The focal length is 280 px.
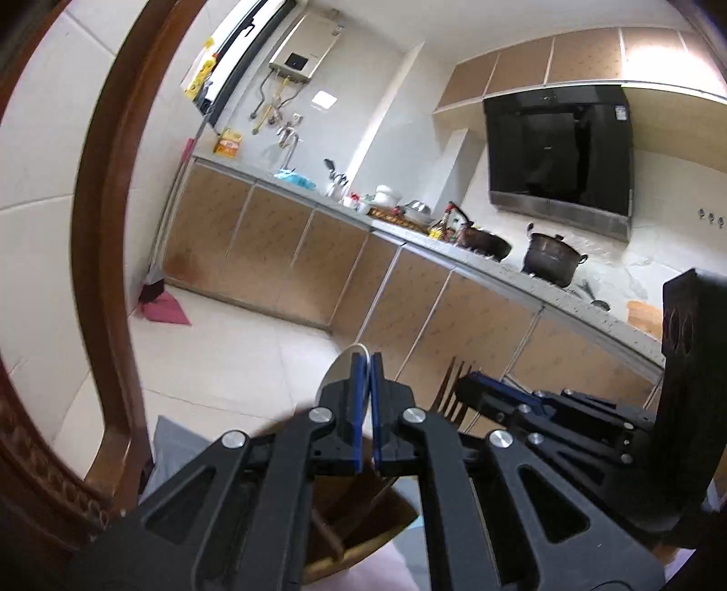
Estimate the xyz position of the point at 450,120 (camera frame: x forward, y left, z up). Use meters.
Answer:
(1.702, -0.632, 1.233)

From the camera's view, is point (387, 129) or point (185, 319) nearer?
point (185, 319)

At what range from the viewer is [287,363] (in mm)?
1281

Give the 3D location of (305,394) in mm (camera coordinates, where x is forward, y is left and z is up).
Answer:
(1117, 248, -445)

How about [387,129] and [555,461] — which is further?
[387,129]

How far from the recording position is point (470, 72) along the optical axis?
4.737 ft

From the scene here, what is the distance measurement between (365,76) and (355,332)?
6.248 feet

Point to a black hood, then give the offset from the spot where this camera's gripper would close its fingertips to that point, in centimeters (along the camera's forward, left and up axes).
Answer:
[559, 146], offset (81.6, -92.0, 70.8)

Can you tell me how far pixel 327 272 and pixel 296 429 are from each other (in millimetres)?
1644

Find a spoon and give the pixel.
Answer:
(339, 371)

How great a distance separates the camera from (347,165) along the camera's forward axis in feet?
6.345

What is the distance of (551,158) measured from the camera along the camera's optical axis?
3.340ft

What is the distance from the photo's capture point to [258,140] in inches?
66.52

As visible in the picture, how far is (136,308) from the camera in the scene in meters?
0.970

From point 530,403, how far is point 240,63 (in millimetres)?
2220

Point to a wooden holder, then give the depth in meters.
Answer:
(364,523), 0.155 meters

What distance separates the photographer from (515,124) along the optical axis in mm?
1141

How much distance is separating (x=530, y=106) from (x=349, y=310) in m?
1.549

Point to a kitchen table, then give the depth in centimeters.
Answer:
(500, 268), 80.4 centimeters

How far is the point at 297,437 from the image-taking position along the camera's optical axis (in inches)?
2.59

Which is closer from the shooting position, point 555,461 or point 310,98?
point 555,461
